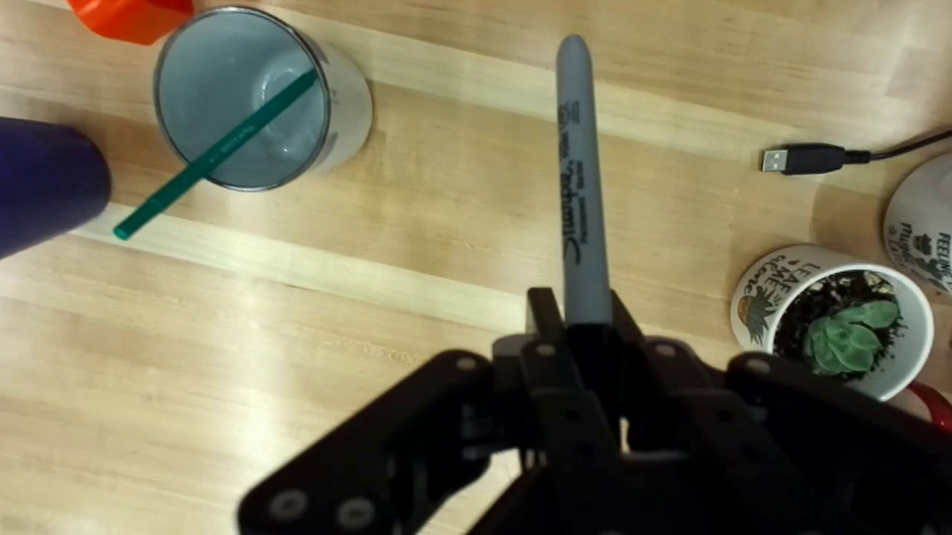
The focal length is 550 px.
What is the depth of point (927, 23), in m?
0.292
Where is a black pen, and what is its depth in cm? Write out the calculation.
Location: (582, 178)
Edge pixels: (560, 181), (600, 180)
Span in pixels = √((600 − 560)² + (181 − 180)²) = 40 px
True span ≈ 1.2 cm
Depth = focal length × true span / span in pixels = 550 × 1.2 / 40 = 16.5 cm
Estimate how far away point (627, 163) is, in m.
0.318
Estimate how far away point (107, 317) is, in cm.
35.8
